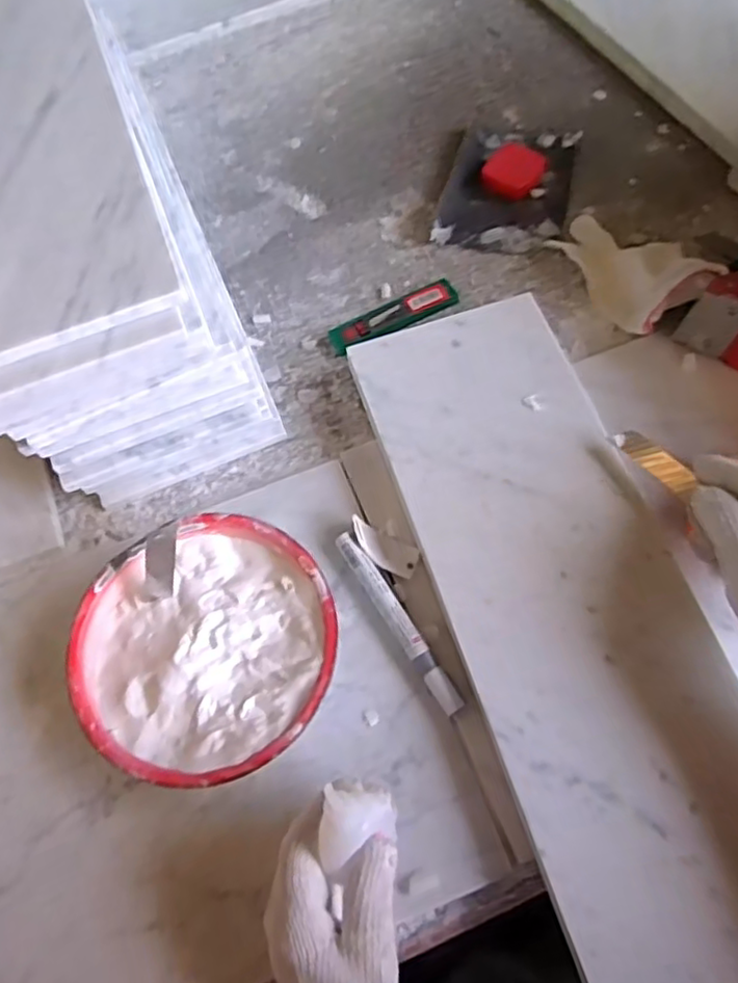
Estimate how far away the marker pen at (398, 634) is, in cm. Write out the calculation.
Opposite edges: (341, 535), (456, 715)
Physical span across the line of sight ≈ 14.4 cm
Apparent span = √((456 − 341)² + (715 − 535)²) = 214 px
Focal length ≈ 680 px
Depth = focal length × physical span / apparent span = 680 × 14.4 / 214 = 45.8 cm
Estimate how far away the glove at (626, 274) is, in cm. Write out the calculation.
Opposite edges: (549, 246), (726, 271)
Physical span across the line of sight ≈ 14.8 cm
Apparent span = √((726 − 549)² + (271 − 246)²) = 179 px
Depth = focal length × physical span / apparent span = 680 × 14.8 / 179 = 56.2 cm
